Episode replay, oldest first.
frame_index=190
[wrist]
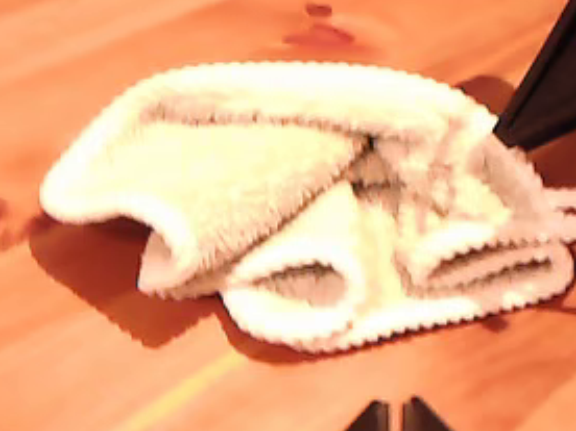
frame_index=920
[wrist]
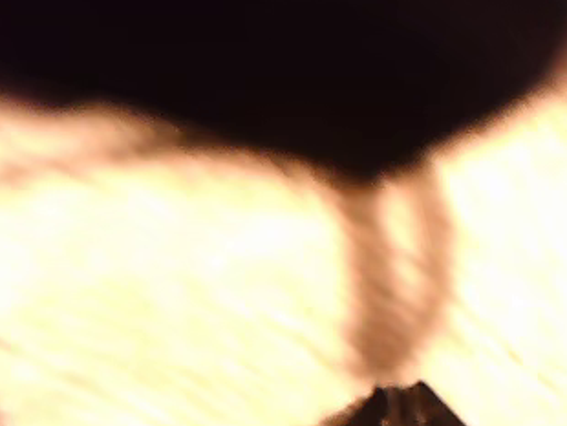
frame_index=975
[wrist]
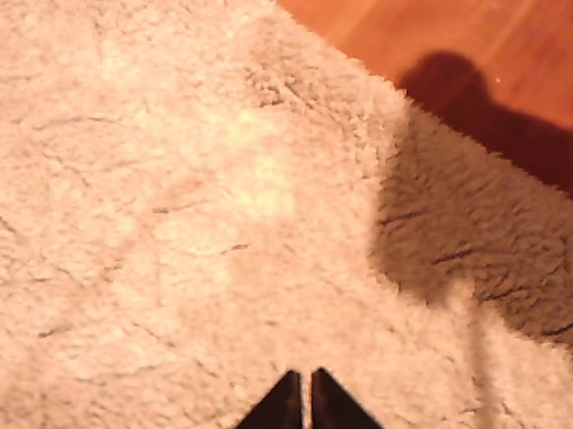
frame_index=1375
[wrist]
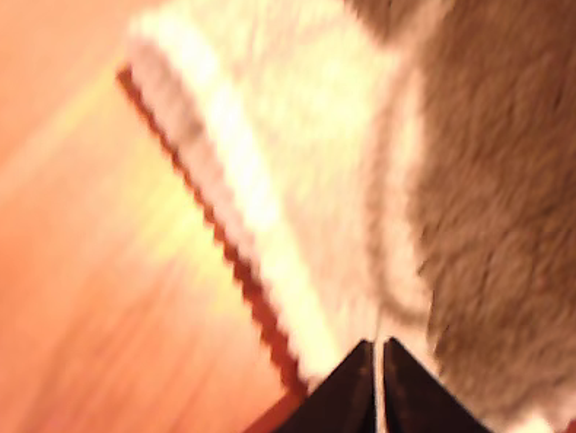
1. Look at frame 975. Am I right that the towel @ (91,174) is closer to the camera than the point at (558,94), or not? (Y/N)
Y
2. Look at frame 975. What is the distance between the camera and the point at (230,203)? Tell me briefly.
Maybe 19.6 centimeters.
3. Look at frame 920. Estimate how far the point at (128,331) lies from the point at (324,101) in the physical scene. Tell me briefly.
Roughly 4.8 centimeters.
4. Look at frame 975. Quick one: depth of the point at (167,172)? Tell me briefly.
19.7 centimeters or so.
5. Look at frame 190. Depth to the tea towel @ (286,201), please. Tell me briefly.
Depth: 37.2 centimeters.
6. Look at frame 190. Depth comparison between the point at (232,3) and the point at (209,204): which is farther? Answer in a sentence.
The point at (232,3), it's more distant.
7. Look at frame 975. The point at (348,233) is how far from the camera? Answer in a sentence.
I'd say 20.4 centimeters.
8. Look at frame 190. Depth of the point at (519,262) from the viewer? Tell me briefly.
38.7 centimeters.
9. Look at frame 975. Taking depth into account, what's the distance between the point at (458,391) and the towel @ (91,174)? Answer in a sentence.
It's about 12.1 centimeters.
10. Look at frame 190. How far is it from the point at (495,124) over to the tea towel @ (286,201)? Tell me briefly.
Roughly 9.0 centimeters.
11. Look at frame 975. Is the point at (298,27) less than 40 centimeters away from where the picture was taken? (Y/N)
Y
